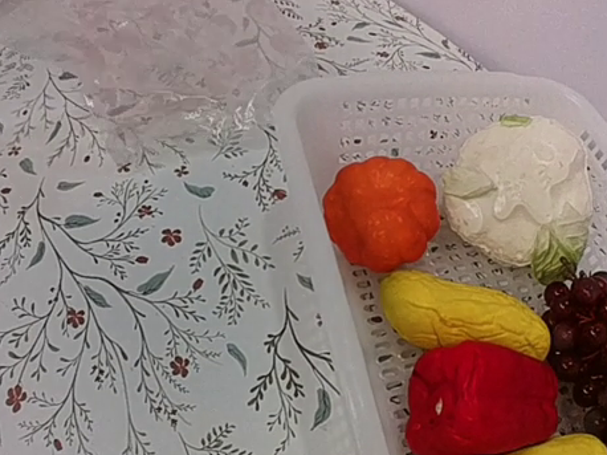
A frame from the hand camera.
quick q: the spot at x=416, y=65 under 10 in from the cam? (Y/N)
N

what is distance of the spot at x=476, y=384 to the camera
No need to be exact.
about 8 in

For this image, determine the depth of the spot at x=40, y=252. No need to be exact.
about 13 in

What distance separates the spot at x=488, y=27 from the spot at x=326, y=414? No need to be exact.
about 19 in

